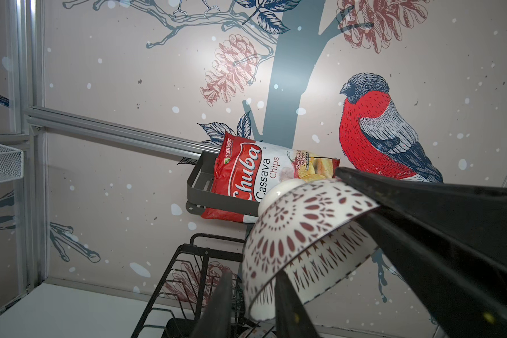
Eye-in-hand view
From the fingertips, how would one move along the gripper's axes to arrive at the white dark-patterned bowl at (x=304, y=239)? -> right: 2.4 centimeters, then up: 2.2 centimeters, then forward: 0.2 centimeters
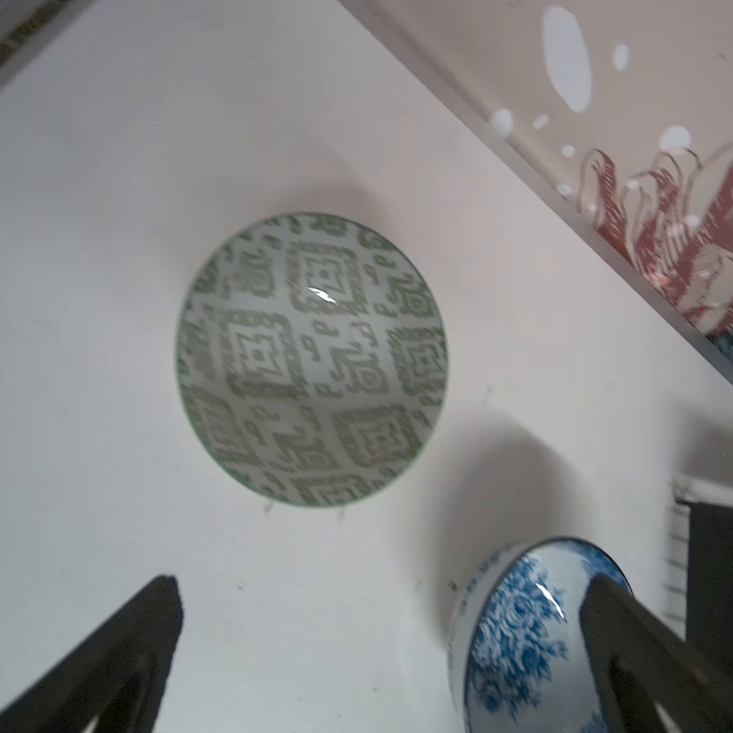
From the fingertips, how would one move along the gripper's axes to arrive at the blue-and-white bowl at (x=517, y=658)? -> right: 8.5 centimeters, then down: 17.5 centimeters, then forward: 8.3 centimeters
